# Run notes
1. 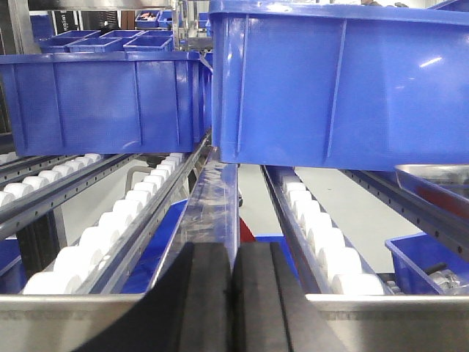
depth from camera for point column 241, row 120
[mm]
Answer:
397 millimetres
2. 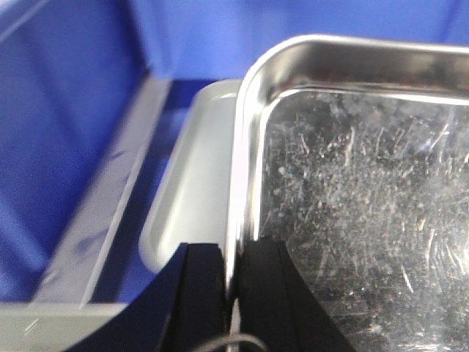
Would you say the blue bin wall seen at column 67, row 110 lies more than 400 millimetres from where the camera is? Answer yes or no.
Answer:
no
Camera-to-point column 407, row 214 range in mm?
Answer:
153 millimetres
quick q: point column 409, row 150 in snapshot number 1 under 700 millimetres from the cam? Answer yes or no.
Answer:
yes
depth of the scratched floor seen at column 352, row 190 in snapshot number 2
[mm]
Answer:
154 millimetres
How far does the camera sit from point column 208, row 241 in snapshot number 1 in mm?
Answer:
240 millimetres
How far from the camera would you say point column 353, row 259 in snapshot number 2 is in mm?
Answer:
146 millimetres
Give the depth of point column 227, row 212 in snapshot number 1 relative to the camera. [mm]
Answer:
287 millimetres
